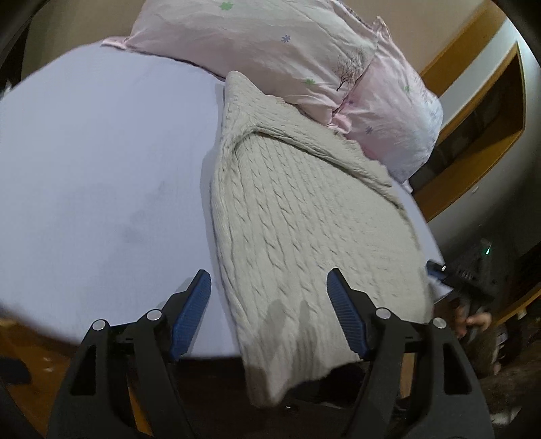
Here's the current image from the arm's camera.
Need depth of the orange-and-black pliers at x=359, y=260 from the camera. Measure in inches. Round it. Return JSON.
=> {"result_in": null}
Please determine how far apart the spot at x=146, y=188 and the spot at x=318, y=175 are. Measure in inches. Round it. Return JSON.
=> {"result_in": 8}
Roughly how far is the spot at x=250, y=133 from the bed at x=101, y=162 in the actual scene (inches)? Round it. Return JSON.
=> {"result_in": 7}
